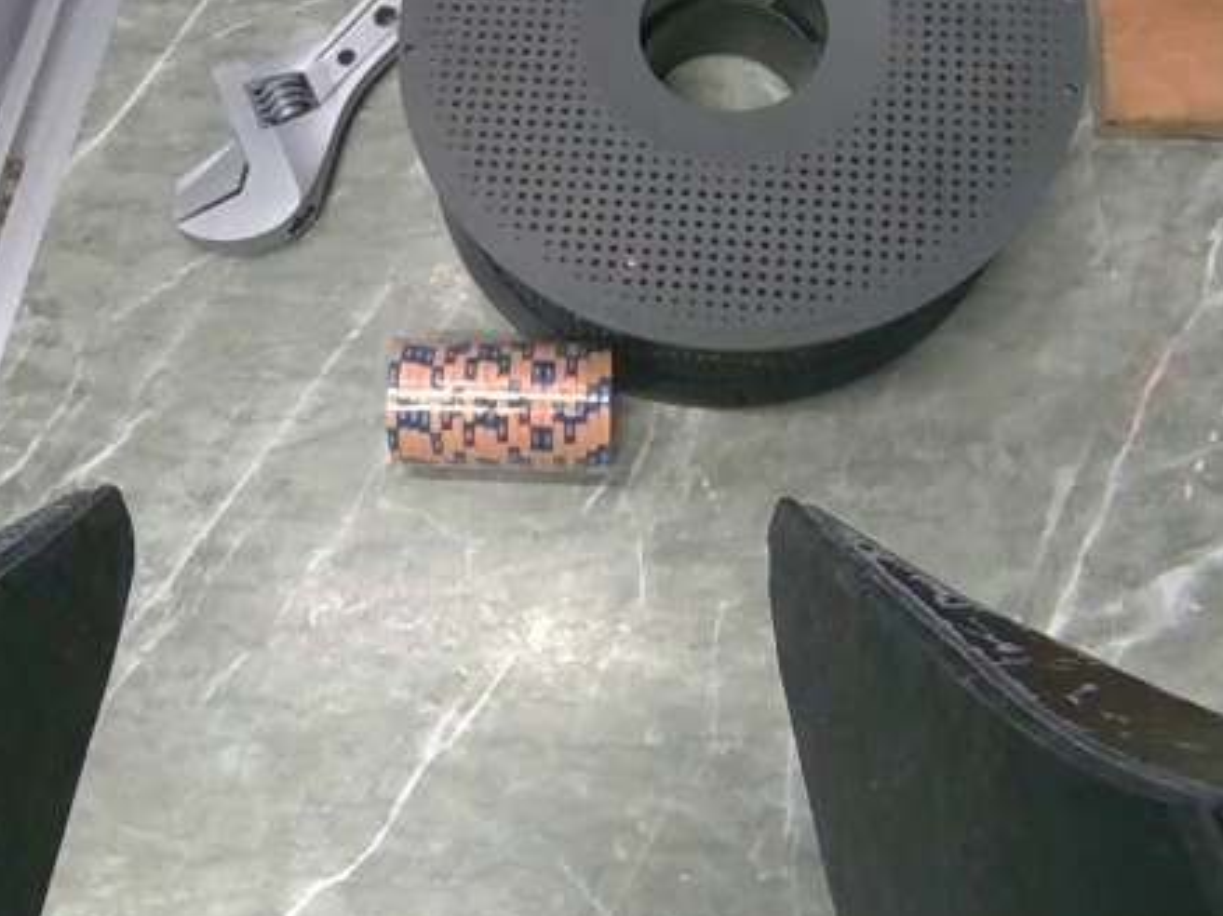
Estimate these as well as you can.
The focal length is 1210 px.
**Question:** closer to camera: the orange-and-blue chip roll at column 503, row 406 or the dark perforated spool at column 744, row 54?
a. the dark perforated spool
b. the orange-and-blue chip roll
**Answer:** b. the orange-and-blue chip roll

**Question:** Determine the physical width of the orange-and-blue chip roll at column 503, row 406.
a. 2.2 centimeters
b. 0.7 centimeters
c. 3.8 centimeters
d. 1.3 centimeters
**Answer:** c. 3.8 centimeters

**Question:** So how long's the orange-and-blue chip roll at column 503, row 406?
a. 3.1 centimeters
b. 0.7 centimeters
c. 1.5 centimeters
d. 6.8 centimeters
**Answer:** d. 6.8 centimeters

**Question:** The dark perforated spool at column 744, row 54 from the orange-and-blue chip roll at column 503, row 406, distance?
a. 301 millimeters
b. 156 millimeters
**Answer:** b. 156 millimeters

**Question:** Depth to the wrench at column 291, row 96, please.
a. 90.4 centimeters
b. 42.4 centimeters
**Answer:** b. 42.4 centimeters

